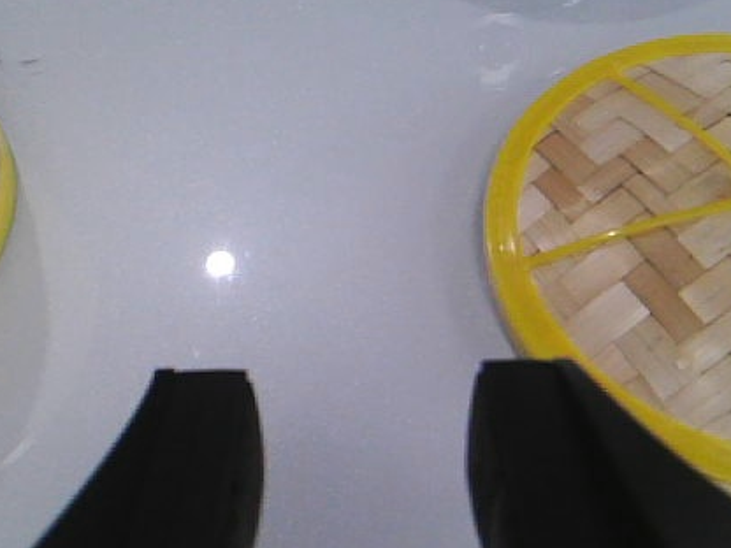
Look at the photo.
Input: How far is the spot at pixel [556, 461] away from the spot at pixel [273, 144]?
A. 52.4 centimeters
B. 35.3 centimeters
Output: B. 35.3 centimeters
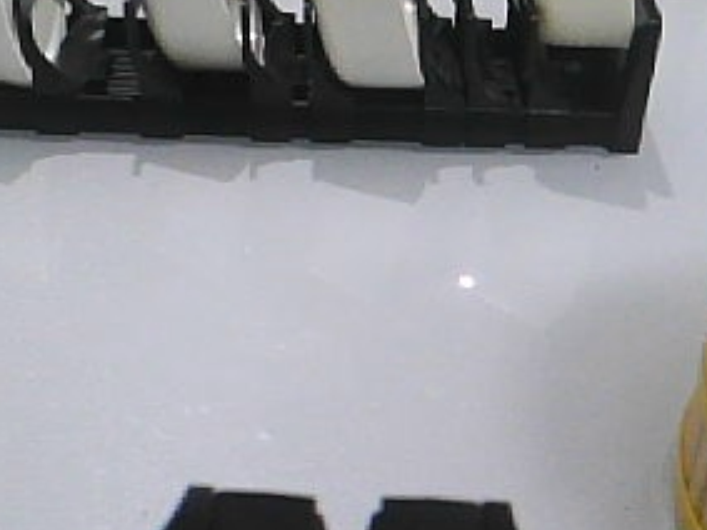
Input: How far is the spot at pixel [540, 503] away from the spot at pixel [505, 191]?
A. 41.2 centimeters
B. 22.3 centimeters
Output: B. 22.3 centimeters
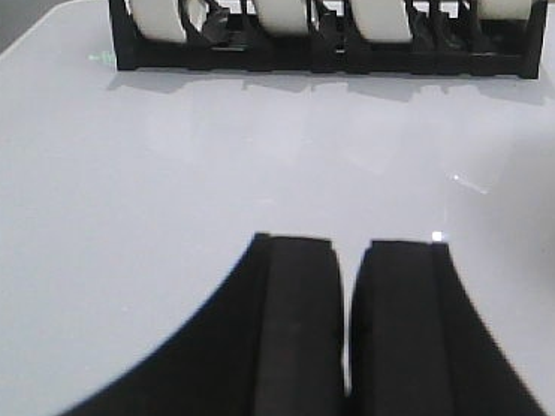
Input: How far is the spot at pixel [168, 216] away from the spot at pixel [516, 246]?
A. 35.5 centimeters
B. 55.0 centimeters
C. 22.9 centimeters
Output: C. 22.9 centimeters
